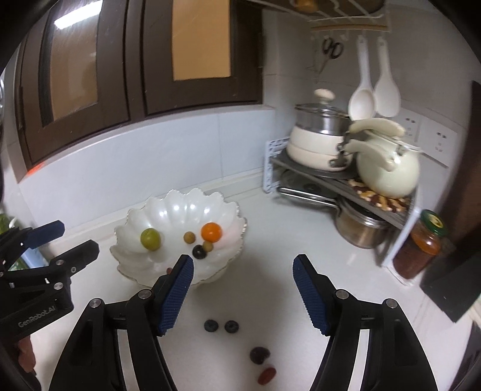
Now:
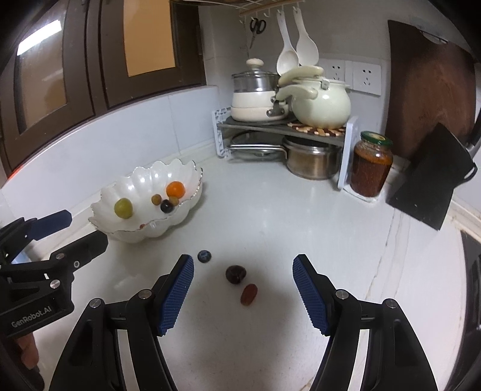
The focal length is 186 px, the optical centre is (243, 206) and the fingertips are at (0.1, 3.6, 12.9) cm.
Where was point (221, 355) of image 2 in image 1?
out of view
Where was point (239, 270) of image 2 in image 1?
[263, 353]
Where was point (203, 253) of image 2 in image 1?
[231, 325]
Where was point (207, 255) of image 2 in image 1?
[235, 327]
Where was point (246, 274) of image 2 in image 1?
[269, 356]
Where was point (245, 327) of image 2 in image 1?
out of view
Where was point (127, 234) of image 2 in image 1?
[150, 276]
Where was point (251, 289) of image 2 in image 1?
[270, 372]
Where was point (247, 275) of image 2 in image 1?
[270, 357]
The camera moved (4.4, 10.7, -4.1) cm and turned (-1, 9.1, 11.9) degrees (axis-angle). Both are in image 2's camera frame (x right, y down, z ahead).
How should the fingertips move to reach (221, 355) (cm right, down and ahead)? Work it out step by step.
Match in image 1: out of view, so can't triangulate
Estimated depth ≈ 16.8 cm
Right of the camera ≈ -2.6 cm
Down from the camera ≈ 17.8 cm
From the fingertips = (right, down, depth) - fingertips = (-2.6, 17.8, 16.8) - (0.1, 3.6, 12.9) = (-2.7, 14.2, 3.9) cm
If I closed now, would that point be between the fingertips? no
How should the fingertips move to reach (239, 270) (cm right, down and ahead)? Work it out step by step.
Match in image 1: (263, 353)
Lens distortion: too large to triangulate
Estimated depth ≈ 24.7 cm
Right of the camera ≈ -0.6 cm
Down from the camera ≈ 8.9 cm
From the fingertips = (right, down, depth) - fingertips = (-0.6, 8.9, 24.7) - (0.1, 3.6, 12.9) = (-0.7, 5.3, 11.8) cm
If I closed now, would that point be between the fingertips? no
